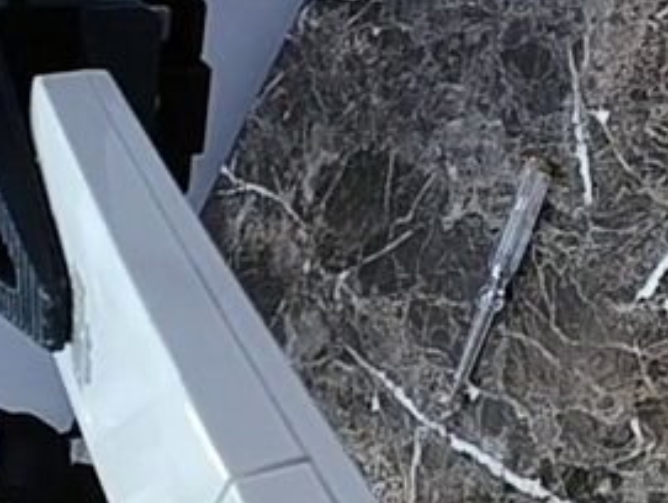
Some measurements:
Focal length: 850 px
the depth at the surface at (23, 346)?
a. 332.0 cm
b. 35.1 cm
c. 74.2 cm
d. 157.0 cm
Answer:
c
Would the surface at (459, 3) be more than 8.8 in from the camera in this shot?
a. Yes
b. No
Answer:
a
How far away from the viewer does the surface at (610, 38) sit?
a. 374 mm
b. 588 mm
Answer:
a
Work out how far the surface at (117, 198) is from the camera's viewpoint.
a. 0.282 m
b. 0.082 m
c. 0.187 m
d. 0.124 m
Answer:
d
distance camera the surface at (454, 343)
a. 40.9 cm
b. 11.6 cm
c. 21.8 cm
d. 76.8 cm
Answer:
a
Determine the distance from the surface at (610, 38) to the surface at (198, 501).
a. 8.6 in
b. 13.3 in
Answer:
b
